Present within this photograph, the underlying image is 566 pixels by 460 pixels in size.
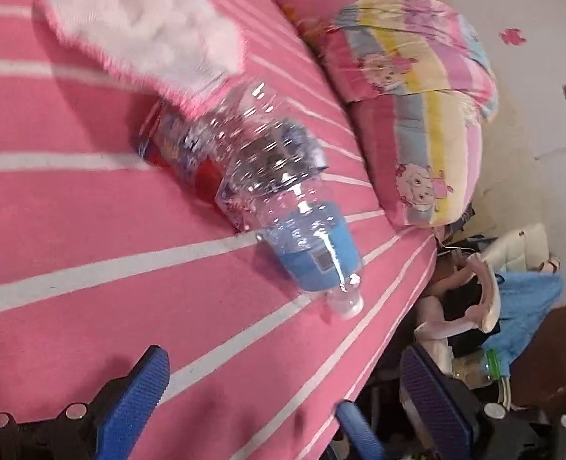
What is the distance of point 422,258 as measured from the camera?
0.829 meters

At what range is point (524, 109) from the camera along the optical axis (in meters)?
1.302

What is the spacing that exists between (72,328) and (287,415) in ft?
0.535

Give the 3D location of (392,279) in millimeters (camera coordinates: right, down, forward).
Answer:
(195, 85, 512)

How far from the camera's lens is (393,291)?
1.627 ft

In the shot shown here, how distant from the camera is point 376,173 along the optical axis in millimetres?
669

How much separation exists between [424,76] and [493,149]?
1315mm

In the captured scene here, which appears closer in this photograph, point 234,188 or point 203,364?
point 203,364

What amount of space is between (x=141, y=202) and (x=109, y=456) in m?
0.143

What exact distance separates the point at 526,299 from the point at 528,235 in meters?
0.282

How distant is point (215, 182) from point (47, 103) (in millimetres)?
126

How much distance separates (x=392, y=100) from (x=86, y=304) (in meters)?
0.688

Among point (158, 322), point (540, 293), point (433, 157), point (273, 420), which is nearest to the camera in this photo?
point (158, 322)

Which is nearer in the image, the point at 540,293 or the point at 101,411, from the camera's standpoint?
the point at 101,411

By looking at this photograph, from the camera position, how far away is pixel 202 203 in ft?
0.701

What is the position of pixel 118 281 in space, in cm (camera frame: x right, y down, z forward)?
(-8.5, 2.5, 13.8)

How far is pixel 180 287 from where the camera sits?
0.558 ft

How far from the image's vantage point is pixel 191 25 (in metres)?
0.217

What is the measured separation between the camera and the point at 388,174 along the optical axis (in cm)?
64.6

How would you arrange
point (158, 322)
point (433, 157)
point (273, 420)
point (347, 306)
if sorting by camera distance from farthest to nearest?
point (433, 157) > point (347, 306) > point (273, 420) > point (158, 322)

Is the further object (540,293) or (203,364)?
(540,293)

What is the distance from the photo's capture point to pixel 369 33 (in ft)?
1.878

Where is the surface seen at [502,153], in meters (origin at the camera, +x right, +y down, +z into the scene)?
(1.300, -0.494, 1.431)
